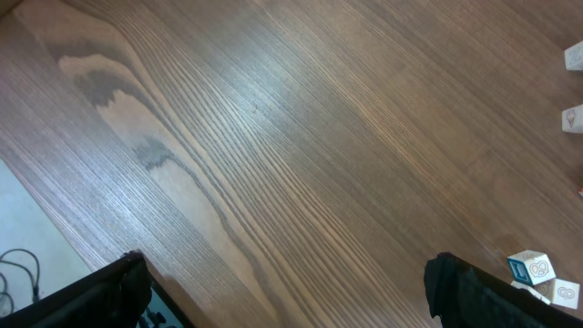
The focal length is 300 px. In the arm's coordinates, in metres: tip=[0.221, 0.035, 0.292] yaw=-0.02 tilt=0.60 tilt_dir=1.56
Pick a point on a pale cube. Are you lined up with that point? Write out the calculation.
Pale cube: pixel (531, 268)
Going straight down, the gripper lands at: (292, 222)
Error right in the picture ≈ 0.293 m
Error up in the picture ≈ -0.050 m
Picture right, in the arm's axes = (cos(yaw), sin(yaw)) = (cos(-0.02), sin(-0.02)) = (1.000, -0.020)
Picture up, in the arm's axes = (-sin(yaw), cos(yaw)) = (0.020, 1.000)
Move = error right × picture right + error up × picture up = 0.293 × (1.000, -0.020) + (-0.050) × (0.020, 1.000) = (0.292, -0.056) m
New position = tip + move = (0.221, 0.035) + (0.292, -0.056) = (0.513, -0.021) m
Length of the move = √(0.292² + (-0.056)²) = 0.297 m
Lined up (within 0.02 m)? 0.297 ≥ 0.02, so no
